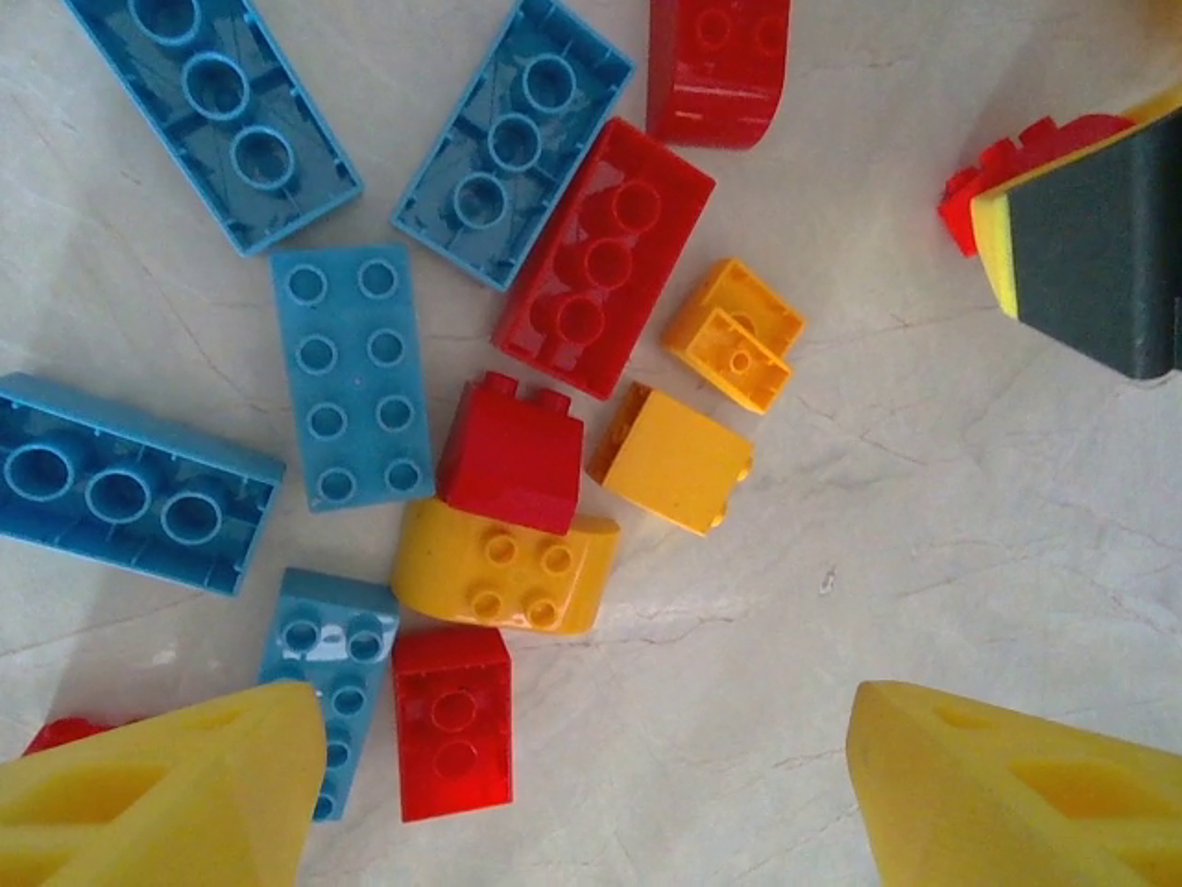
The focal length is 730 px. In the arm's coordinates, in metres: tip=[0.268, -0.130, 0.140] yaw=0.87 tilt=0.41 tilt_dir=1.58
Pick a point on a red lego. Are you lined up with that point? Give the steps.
Red lego: at (455, 721)
Where the gripper would land: (467, 520)
Offset right in the image ~ -0.004 m
Offset up in the image ~ -0.061 m
Image right, in the arm's axes = (cos(yaw), sin(yaw)) = (cos(0.87), sin(0.87)) = (0.645, 0.764)
Image up, in the arm's axes = (-sin(yaw), cos(yaw)) = (-0.764, 0.645)
Move = offset right * image right + offset up * image up = -0.004 * (0.645, 0.764) + (-0.061) * (-0.764, 0.645) = (0.044, -0.042) m
New position = tip + move = (0.268, -0.130) + (0.044, -0.042) = (0.312, -0.172) m
Length of the move = sqrt(0.044**2 + (-0.042)**2) = 0.061 m
Lined up (within 0.02 m)? 0.061 >= 0.02, so no
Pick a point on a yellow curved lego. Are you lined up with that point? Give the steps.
Yellow curved lego: at (503, 570)
Where the gripper would land: (467, 520)
Offset right in the image ~ 0.011 m
Offset up in the image ~ -0.019 m
Image right, in the arm's axes = (cos(yaw), sin(yaw)) = (cos(0.87), sin(0.87)) = (0.645, 0.764)
Image up, in the arm's axes = (-sin(yaw), cos(yaw)) = (-0.764, 0.645)
Move = offset right * image right + offset up * image up = 0.011 * (0.645, 0.764) + (-0.019) * (-0.764, 0.645) = (0.022, -0.004) m
New position = tip + move = (0.268, -0.130) + (0.022, -0.004) = (0.290, -0.134) m
Length of the move = sqrt(0.022**2 + (-0.004)**2) = 0.022 m
Lined up (within 0.02 m)? 0.022 >= 0.02, so no
